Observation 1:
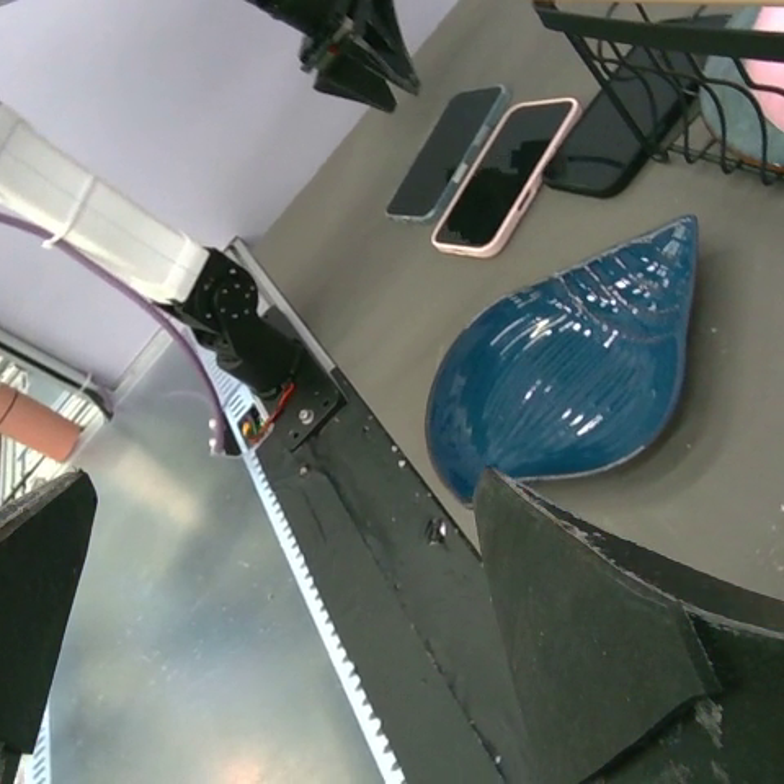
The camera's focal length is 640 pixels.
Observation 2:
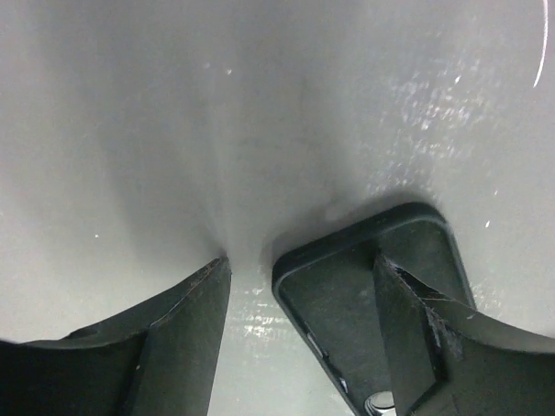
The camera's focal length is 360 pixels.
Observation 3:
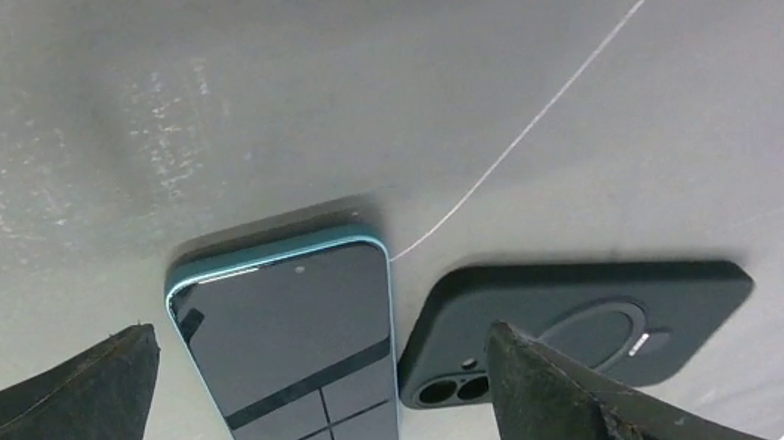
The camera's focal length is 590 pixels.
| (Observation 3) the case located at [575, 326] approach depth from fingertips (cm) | 5.1 |
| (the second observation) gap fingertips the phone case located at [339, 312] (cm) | 3.1 |
